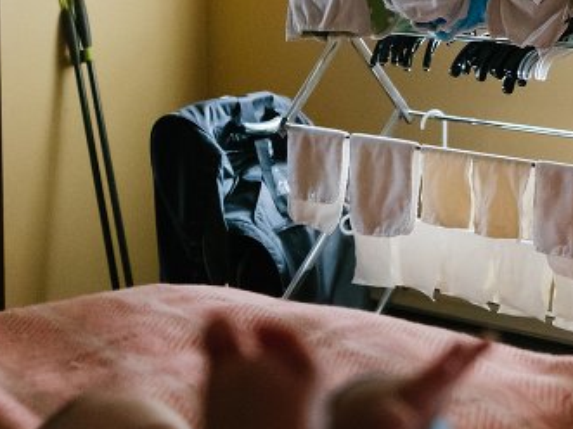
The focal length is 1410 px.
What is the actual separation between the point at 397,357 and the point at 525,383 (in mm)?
396

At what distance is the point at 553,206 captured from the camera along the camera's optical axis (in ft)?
9.08

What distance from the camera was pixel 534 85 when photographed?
3521 millimetres

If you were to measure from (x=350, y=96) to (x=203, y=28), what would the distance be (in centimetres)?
56

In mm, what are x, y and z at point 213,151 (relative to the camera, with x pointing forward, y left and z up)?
(3294, 170, 147)

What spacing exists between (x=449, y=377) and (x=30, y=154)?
10.6 ft

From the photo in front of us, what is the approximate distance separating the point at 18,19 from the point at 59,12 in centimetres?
14

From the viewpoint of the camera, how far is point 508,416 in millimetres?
1041

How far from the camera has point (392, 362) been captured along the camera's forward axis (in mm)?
842

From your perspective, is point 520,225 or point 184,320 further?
point 520,225

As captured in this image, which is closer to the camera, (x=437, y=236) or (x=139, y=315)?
(x=139, y=315)

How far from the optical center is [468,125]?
12.2 ft

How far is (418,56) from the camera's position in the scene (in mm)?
3774

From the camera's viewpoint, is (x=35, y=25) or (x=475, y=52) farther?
(x=35, y=25)

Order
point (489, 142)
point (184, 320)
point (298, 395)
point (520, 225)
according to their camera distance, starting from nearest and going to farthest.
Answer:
point (298, 395) < point (184, 320) < point (520, 225) < point (489, 142)

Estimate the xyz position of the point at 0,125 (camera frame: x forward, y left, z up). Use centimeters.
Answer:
(368, 75, 23)

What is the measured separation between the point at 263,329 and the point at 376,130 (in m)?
3.35

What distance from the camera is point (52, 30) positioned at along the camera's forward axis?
3779mm

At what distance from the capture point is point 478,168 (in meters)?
2.96

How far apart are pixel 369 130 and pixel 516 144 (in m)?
0.48

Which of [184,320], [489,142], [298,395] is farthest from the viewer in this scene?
[489,142]

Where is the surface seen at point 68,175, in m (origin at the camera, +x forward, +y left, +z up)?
(3.87, 0.60, 0.11)

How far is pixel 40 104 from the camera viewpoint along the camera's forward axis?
3762 millimetres
